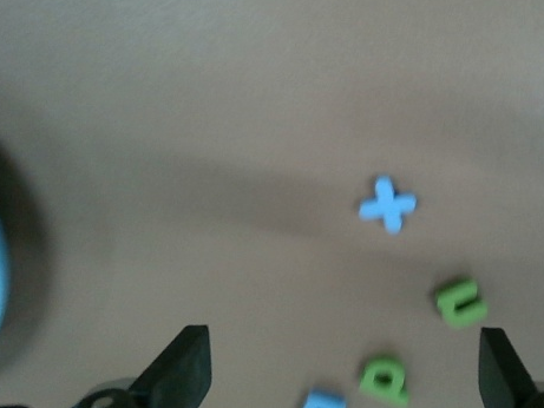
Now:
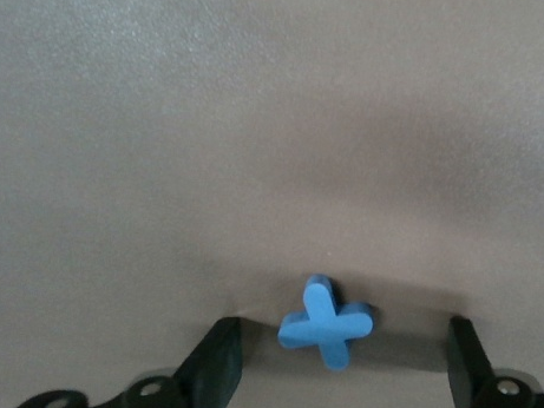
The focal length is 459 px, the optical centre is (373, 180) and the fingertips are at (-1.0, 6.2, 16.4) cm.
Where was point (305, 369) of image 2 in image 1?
[370, 238]
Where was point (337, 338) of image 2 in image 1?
[394, 214]
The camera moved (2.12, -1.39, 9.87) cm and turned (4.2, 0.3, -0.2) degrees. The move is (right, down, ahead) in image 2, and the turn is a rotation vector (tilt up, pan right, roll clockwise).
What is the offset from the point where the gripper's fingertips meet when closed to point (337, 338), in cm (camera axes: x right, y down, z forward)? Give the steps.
Same point in image 1: (394, 214)
Lens distortion: small
Without the rotation = (394, 214) rotated by (-4.2, -0.3, 0.2) degrees = (392, 248)
Shift in y = 248 - 338 = -90 px
Pixels from centre = 248 - 180 = 68 px
Depth = (focal length * move down - pixels from centre * move ahead) / shift = (459 * (-1.39) - 68 * 9.87) / (-90) = (-638.01 - 671.16) / (-90) = -1309.17 / (-90) = 14.5 cm
Right of the camera = (x - centre x) * depth / focal length = (337 - 373) * 14.5 / 459 = -1.1 cm
Down from the camera = (y - centre y) * depth / focal length = (338 - 180) * 14.5 / 459 = 5.0 cm
Offset = (right, down, depth) - fingertips = (-1.1, 5.0, 14.5) - (-1.0, 6.2, 16.4) = (-0.1, -1.2, -1.9) cm
Would the fingertips close on that exact spot? maybe
